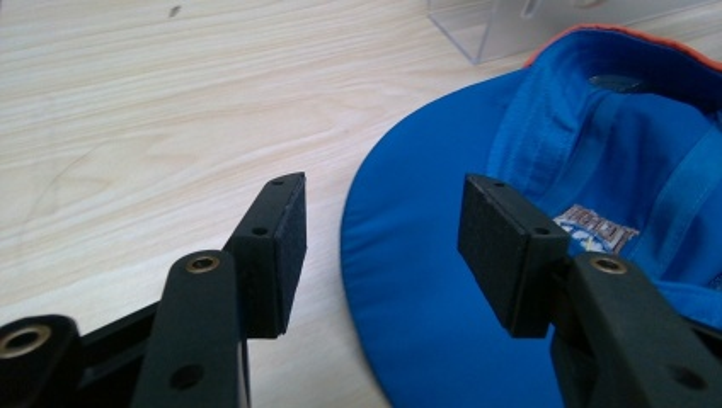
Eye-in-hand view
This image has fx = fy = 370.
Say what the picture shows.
A black two-fingered gripper is held over a blue brimmed hat lying on a light wood-grain surface.
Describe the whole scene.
A blue hat with a wide brim and an orange edge lies on a pale wood-grain surface, with its inside and a label showing. The black jaws of a gripper reach in from the bottom of the view. Part of a clear plastic object is visible at the top right.
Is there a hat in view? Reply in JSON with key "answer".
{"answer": "yes"}
Point (114, 361) and point (307, 368): which of them is farther from the lens?
Point (307, 368) is farther.
